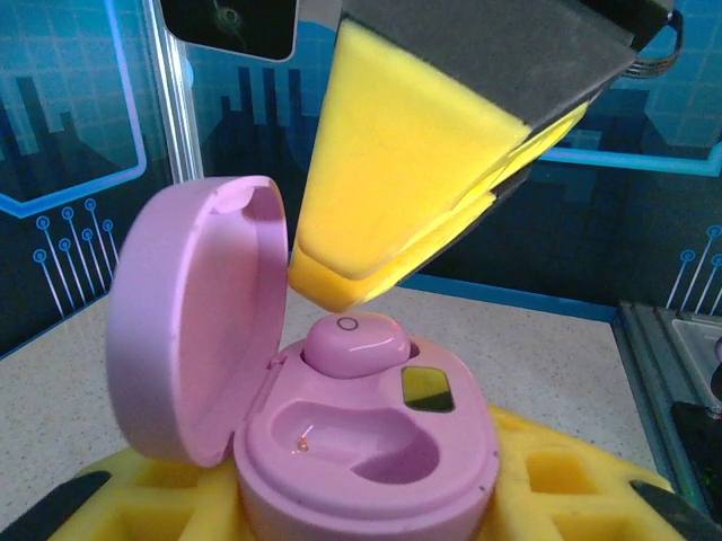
est. length of the seated earbud	0.8 inches
the pink charging case camera distance	2.6 inches
distance from the pink charging case @ 207,250 to the seated earbud @ 354,344	1.2 inches
